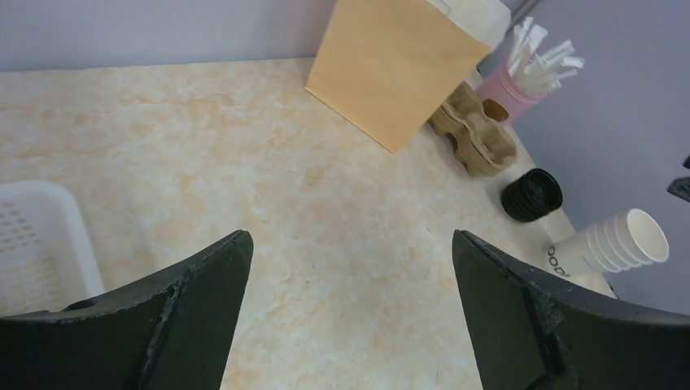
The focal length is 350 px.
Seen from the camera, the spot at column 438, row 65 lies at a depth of 494 mm.
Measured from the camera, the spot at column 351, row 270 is 543 mm away.
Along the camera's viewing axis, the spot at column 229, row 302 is 124 mm out.
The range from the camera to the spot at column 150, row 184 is 485 mm.
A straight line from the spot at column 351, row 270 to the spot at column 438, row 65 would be 327 mm long.
